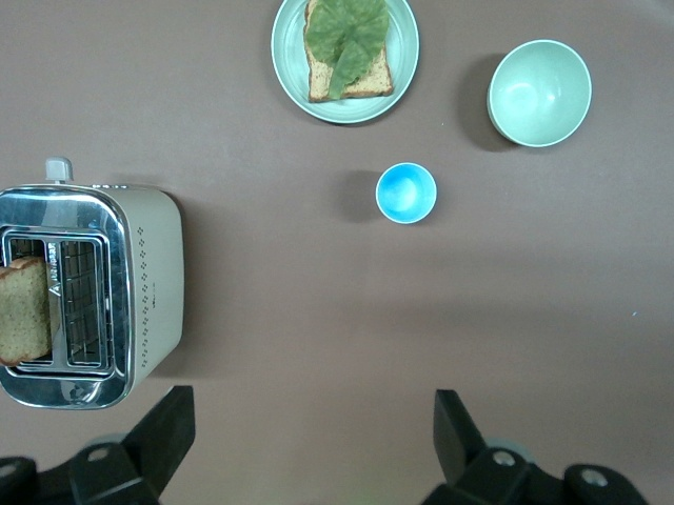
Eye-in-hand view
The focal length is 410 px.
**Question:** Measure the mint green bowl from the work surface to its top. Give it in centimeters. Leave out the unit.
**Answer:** 5

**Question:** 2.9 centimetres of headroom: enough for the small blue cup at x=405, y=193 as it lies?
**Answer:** No.

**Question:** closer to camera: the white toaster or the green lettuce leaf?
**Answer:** white toaster

